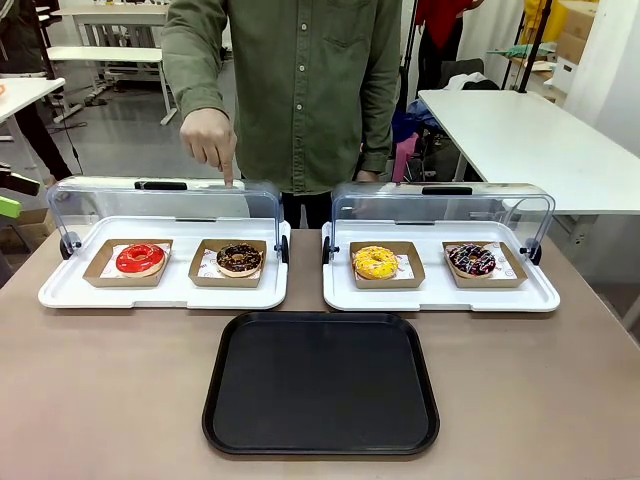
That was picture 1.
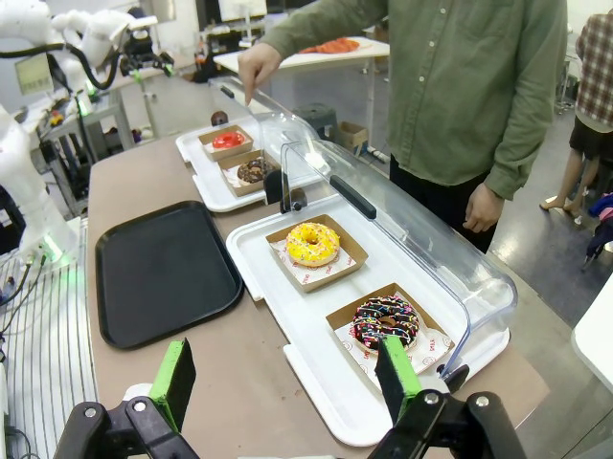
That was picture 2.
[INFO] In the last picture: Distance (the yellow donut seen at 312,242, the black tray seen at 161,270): 29 centimeters
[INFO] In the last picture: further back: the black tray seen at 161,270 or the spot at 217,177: The spot at 217,177
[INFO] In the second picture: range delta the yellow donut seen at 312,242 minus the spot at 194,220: -11 centimeters
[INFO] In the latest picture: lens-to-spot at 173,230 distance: 70 centimeters
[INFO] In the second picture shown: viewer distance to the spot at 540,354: 115 centimeters
